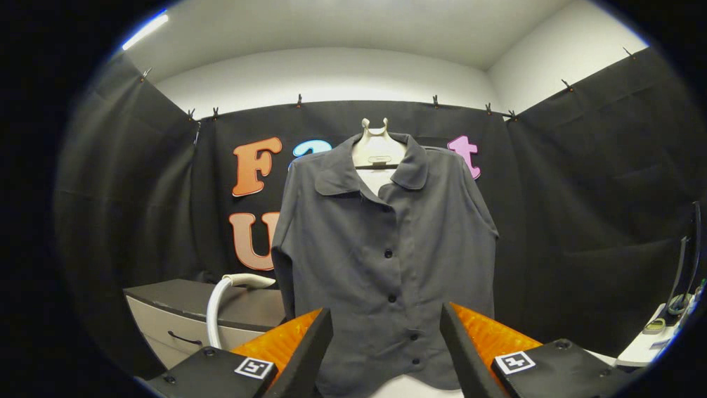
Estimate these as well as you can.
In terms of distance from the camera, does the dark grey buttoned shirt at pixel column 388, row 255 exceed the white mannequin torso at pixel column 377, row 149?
nope
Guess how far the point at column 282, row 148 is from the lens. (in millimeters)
1244 mm
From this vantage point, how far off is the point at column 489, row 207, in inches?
43 in
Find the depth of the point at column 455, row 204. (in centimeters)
47 cm
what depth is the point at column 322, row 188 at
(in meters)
0.48 m
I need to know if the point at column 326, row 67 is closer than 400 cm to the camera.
yep
